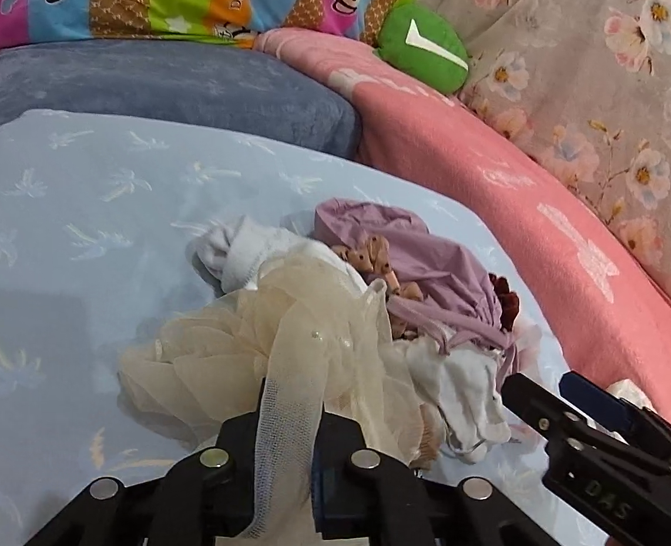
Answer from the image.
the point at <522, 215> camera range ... 53cm
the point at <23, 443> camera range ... 11cm
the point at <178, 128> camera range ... 36cm
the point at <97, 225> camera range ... 22cm
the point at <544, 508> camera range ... 20cm
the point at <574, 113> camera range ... 89cm
